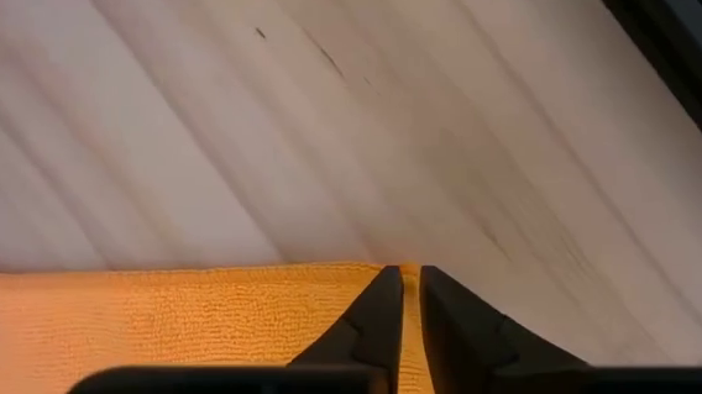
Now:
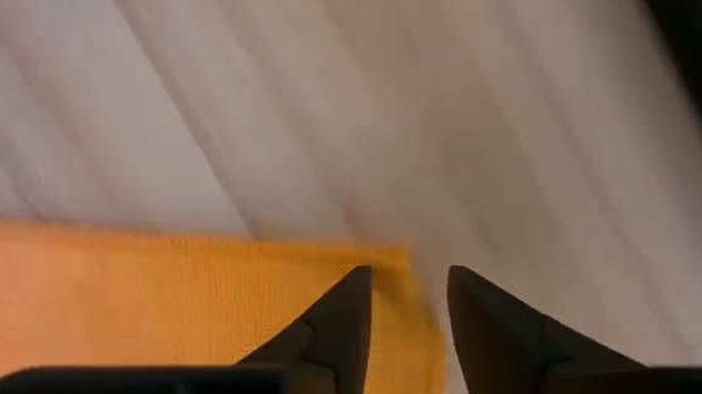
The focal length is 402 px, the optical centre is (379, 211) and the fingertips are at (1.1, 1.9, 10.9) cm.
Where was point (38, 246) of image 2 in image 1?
[113, 290]
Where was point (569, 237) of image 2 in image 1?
[578, 240]
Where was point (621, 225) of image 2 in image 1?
[628, 224]
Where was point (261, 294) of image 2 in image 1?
[296, 313]
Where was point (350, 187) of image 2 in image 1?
[368, 213]
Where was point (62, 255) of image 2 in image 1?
[131, 295]
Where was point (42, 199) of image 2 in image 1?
[112, 251]
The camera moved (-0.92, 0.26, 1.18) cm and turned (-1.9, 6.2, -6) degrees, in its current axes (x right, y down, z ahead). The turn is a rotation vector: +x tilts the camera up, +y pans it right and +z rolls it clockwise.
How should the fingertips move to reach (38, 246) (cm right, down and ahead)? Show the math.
In image 1: (113, 290)
Lens distortion: small
Corrected for the turn = (113, 290) rotated by (1.9, -6.2, 6) degrees = (40, 250)
Parallax in y = 250 − 246 = 4 px, too small to triangulate
Depth by eye ≈ 12.3 cm
Right of the camera ≈ -10.6 cm
Down from the camera ≈ 1.1 cm
Offset = (right, down, depth) − fingertips = (-10.6, 1.1, 12.3) − (1.1, 1.9, 10.9) = (-11.7, -0.8, 1.4) cm
Between the fingers? no
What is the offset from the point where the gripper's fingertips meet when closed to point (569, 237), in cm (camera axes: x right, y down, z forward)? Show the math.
In image 1: (578, 240)
Lens distortion: small
Corrected for the turn = (578, 240) rotated by (1.9, -6.2, 6) degrees = (523, 243)
Parallax in x = 523 − 569 = -46 px
Pixels from centre = 523 − 379 = 144 px
Depth = (focal length × move right − pixels from centre × move ahead) ÷ parallax = (402 × (-0.92) − 144 × 1.18) ÷ (-46) = (-369.84 − 169.92) ÷ (-46) = -539.76 ÷ (-46) = 11.7 cm
Right of the camera = (x − centre x) × depth ÷ focal length = (569 − 379) × 11.7 ÷ 402 = 5.5 cm
Down from the camera = (y − centre y) × depth ÷ focal length = (237 − 211) × 11.7 ÷ 402 = 0.8 cm
Offset = (right, down, depth) − fingertips = (5.5, 0.8, 11.7) − (1.1, 1.9, 10.9) = (4.4, -1.1, 0.8) cm
Between the fingers? maybe
